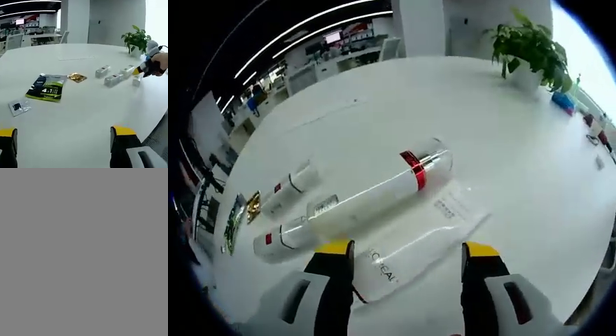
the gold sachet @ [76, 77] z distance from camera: 0.419 metres.
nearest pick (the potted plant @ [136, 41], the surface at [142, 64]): The surface at [142, 64].
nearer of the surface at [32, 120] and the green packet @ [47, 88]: The surface at [32, 120].
